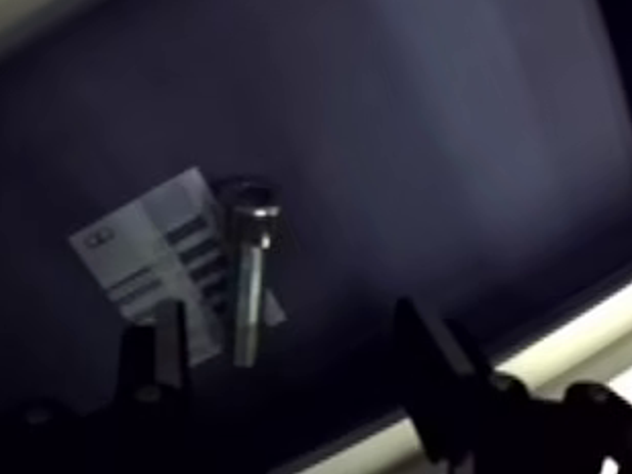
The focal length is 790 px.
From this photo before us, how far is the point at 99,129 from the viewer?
0.17 meters

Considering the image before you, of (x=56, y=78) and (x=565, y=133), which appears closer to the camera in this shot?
(x=56, y=78)

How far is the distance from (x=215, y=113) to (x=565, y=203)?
100 mm

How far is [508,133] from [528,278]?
0.144 ft

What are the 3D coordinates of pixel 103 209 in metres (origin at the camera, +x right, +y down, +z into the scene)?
(-0.050, -0.007, 0.181)

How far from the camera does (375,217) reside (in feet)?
0.65

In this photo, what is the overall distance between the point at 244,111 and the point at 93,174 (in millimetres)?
38

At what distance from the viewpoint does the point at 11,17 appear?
0.16m

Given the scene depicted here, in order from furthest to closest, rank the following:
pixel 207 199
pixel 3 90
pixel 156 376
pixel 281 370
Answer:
pixel 281 370 → pixel 207 199 → pixel 3 90 → pixel 156 376

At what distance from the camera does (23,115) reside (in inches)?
6.55

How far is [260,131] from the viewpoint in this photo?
0.18 metres

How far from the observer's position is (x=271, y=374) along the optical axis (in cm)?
21.3

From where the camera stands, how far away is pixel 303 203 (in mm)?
192

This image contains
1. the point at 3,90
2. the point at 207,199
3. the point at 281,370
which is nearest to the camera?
the point at 3,90

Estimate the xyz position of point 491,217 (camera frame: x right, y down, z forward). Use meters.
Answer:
(0.047, -0.005, 0.207)

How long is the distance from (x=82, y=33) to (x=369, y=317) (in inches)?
4.15

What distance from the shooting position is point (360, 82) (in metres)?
0.18

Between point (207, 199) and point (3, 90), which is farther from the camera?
point (207, 199)

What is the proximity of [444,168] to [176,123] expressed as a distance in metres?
0.07

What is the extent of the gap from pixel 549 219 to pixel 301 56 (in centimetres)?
8.4

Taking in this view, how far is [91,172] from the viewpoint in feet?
0.58

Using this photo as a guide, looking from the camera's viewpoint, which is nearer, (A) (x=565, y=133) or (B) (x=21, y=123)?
(B) (x=21, y=123)

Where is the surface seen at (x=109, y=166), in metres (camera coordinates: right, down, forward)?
(-0.047, -0.016, 0.177)
